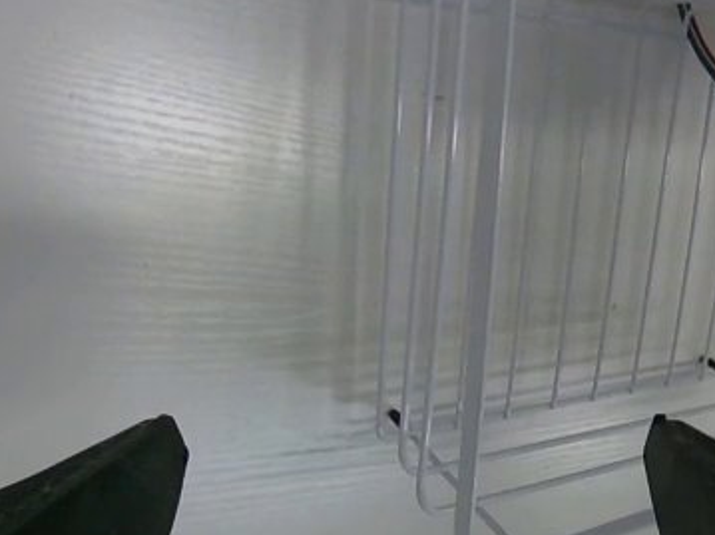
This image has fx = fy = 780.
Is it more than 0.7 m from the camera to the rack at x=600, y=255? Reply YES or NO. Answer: NO
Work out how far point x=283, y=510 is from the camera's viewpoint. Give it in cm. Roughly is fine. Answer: ~36 cm
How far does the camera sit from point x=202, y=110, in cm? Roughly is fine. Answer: ~31 cm
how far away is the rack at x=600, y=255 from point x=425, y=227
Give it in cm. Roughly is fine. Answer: ~11 cm
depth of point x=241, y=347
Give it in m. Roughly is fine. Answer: ~0.34 m
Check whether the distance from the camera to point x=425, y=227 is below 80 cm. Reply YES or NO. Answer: YES
